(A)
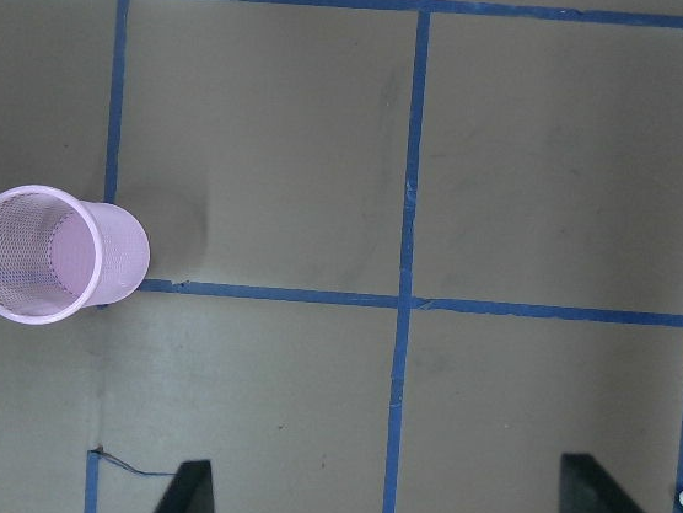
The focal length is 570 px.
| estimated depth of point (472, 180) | 46 centimeters |
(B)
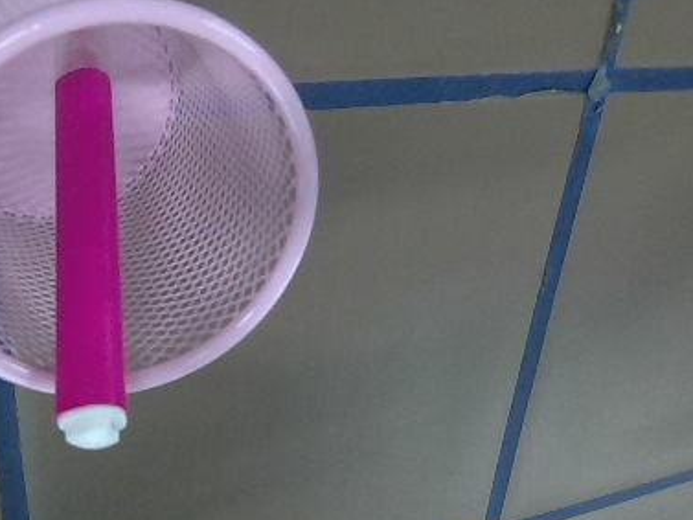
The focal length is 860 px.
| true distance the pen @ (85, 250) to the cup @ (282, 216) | 5 centimeters |
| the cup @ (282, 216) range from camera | 20 centimeters |
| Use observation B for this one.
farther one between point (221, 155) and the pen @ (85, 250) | point (221, 155) |
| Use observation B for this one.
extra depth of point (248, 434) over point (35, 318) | 15 centimeters |
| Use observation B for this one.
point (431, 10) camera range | 31 centimeters |
